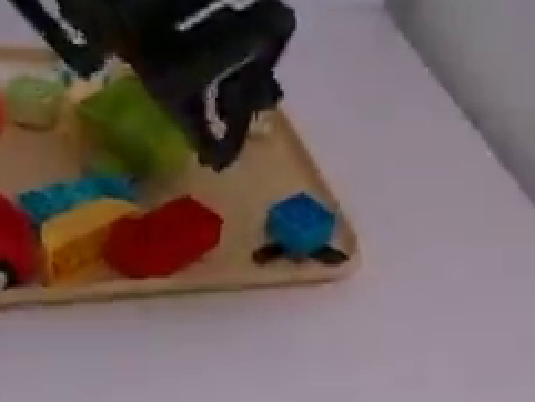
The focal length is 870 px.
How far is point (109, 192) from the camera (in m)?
0.52
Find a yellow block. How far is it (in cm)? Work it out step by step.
Location: (72, 236)
Edge pixels: (87, 203), (95, 273)
Apparent size = sqrt((95 - 87)^2 + (273 - 203)^2) = 70 px
Actual size ≈ 4.0 cm
Distance from the camera = focal length * actual size / apparent size = 870 * 4.0 / 70 = 49.7 cm
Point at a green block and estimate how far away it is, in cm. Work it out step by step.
Location: (140, 141)
Edge pixels: (94, 96), (161, 177)
Apparent size = sqrt((161 - 94)^2 + (177 - 96)^2) = 105 px
Actual size ≈ 6.7 cm
Distance from the camera = focal length * actual size / apparent size = 870 * 6.7 / 105 = 55.5 cm
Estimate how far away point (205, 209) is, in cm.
52.2
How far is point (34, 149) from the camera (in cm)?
56.6
